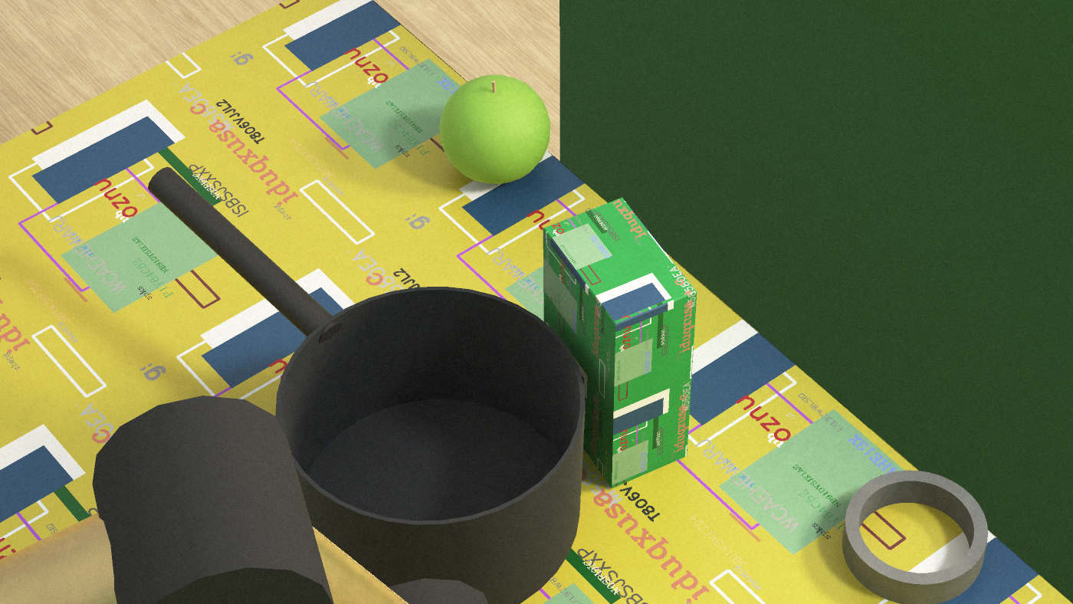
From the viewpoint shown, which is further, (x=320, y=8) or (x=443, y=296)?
(x=320, y=8)

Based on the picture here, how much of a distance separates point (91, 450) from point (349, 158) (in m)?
0.33

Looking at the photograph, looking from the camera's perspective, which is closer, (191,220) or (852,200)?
(191,220)

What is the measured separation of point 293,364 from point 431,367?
12.9 centimetres

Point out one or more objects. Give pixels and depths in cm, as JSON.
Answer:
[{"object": "pot", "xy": [422, 423], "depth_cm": 168.8}]

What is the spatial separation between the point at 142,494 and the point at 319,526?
37.0 cm

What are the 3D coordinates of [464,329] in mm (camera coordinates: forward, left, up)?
(1648, 49, -19)

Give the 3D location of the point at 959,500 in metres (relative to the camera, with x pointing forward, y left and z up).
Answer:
(1.615, -0.283, -0.133)

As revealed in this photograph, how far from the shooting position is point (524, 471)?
1659 millimetres

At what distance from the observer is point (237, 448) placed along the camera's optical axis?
119.5 cm

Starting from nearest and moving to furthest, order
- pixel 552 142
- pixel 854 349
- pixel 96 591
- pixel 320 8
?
pixel 96 591, pixel 320 8, pixel 854 349, pixel 552 142

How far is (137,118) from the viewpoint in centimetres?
190.4

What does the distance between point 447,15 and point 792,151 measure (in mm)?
1398

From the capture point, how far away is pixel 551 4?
3.40 metres

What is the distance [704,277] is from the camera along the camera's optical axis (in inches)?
90.18

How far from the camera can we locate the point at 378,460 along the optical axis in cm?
166.7

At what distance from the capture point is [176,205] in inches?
64.92

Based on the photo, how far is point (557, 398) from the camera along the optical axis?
5.352ft
